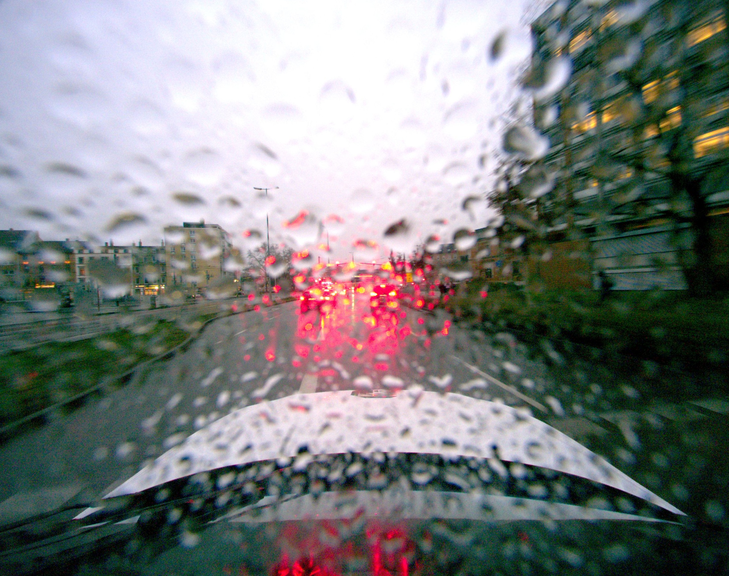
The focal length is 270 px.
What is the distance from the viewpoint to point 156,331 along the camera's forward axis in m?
10.2

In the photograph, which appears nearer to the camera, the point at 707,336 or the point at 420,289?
the point at 707,336

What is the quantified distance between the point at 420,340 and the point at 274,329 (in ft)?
60.2

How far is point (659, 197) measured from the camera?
40.0ft

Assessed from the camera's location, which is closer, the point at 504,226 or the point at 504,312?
the point at 504,226

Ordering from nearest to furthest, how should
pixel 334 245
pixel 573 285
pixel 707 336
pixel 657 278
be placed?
pixel 707 336, pixel 657 278, pixel 573 285, pixel 334 245

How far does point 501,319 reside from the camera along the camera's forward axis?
958 cm

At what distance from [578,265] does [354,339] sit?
26.2m

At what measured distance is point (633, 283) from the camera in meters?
21.6

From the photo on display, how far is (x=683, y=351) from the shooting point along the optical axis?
15.3 feet

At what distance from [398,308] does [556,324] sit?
65.0ft

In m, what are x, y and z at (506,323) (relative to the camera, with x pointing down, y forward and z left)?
(1.24, 9.27, -4.66)

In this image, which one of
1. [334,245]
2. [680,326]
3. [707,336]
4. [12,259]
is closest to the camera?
[707,336]

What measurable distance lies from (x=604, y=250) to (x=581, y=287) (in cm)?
354

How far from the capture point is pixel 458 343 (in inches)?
286

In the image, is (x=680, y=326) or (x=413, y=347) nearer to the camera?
(x=680, y=326)

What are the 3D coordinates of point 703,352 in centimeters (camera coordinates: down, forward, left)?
(102, 422, -516)

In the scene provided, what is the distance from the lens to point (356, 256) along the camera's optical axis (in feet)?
169

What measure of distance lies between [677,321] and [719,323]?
1.68 ft

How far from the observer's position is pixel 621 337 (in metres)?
5.56

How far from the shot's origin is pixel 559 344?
683 centimetres

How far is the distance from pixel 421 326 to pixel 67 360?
77.5ft

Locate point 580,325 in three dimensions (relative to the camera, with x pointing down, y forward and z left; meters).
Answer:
(0.94, 6.68, -5.18)
